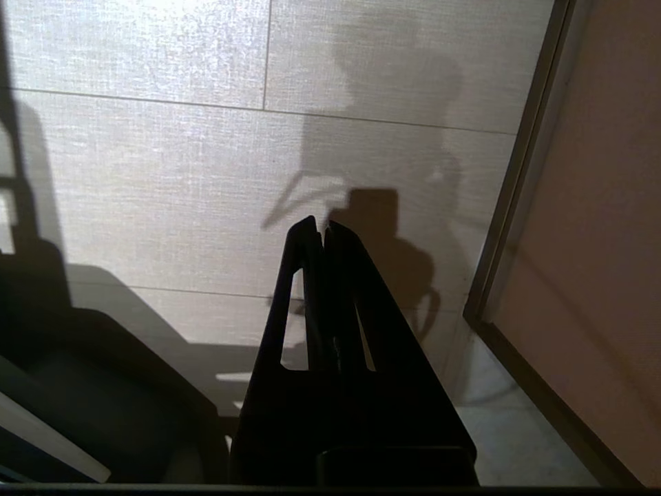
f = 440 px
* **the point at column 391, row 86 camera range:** 42 centimeters
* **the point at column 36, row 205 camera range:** 42 centimeters
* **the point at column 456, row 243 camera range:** 48 centimeters
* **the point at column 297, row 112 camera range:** 42 centimeters
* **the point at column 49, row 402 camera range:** 30 centimeters
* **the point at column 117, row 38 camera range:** 38 centimeters
